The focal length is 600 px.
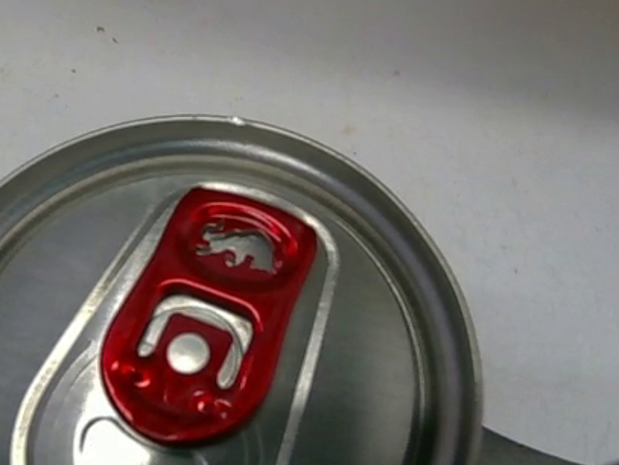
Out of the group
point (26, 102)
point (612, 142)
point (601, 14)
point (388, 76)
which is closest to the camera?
point (26, 102)

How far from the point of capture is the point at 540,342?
8.90 inches

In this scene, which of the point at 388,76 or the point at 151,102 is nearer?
the point at 151,102

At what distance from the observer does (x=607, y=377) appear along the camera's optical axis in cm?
22.8

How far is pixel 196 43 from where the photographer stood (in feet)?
0.778

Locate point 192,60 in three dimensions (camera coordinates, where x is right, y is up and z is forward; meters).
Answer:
(-0.046, 0.068, 0.233)

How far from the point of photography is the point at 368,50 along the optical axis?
263 mm

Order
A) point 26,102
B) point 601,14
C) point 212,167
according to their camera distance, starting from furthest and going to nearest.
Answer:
point 601,14 → point 26,102 → point 212,167

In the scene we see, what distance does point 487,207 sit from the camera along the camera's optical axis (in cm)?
24.5

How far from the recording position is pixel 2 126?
19.6 centimetres

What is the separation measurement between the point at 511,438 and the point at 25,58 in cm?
21.8

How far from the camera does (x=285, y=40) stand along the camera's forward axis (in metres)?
0.251

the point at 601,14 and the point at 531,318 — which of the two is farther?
the point at 601,14

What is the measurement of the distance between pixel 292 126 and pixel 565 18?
0.535ft

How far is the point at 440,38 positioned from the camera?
27.9 centimetres

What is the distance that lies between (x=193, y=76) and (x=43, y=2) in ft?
0.214

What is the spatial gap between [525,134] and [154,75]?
15.8 centimetres

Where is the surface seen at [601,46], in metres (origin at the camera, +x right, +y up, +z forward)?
(0.140, 0.090, 0.309)

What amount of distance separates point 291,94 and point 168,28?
0.056 metres

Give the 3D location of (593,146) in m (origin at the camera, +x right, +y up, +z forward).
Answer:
(0.124, 0.037, 0.278)

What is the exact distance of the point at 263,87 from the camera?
0.238 meters

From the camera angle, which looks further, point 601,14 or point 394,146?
point 601,14

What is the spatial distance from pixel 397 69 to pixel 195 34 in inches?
3.41
